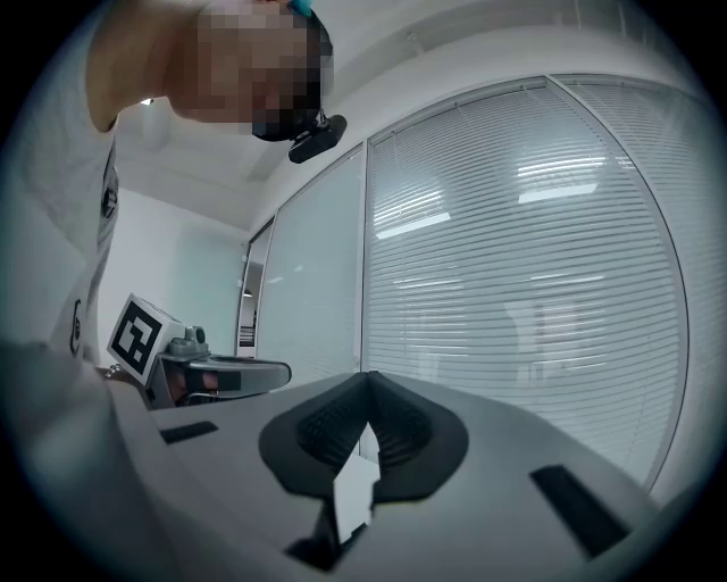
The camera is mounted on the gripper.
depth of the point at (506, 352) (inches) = 13.8
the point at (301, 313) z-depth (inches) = 35.6
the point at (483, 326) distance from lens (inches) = 15.8
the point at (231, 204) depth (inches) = 74.6
